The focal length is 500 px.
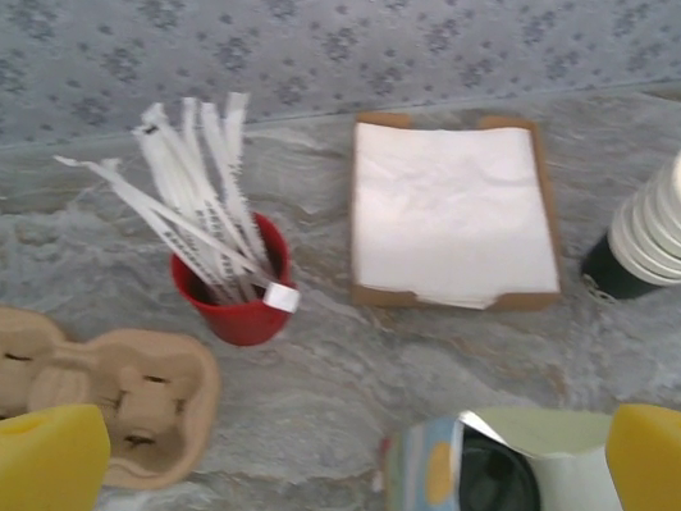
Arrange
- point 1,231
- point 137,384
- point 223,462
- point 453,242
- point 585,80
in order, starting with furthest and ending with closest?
1. point 585,80
2. point 1,231
3. point 453,242
4. point 223,462
5. point 137,384

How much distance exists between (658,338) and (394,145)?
0.350 m

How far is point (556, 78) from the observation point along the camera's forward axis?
653 millimetres

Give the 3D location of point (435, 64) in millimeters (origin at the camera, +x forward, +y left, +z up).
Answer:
(597, -115, 230)

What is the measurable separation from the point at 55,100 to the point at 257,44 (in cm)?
23.6

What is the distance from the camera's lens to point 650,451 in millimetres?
80

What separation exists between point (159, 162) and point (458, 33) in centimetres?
37.1

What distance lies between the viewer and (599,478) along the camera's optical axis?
313mm

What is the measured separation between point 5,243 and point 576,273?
62.6 centimetres

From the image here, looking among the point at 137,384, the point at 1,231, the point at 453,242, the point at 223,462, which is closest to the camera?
the point at 137,384

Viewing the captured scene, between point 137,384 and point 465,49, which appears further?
point 465,49

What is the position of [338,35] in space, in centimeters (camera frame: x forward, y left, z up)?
(53.4, 0.2, 23.7)

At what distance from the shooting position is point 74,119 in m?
0.585

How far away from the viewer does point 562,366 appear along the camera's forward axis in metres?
0.508

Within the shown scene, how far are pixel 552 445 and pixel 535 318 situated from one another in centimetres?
31.5

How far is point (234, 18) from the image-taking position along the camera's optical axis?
0.494 meters

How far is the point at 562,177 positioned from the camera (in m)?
0.602

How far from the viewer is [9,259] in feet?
1.766

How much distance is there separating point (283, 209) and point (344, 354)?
0.179m

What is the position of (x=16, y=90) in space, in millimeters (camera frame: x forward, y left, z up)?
(533, 347, 177)

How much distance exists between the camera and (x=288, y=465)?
46.5cm

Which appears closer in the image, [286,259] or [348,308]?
[286,259]

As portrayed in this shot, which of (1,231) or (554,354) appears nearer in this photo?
(554,354)
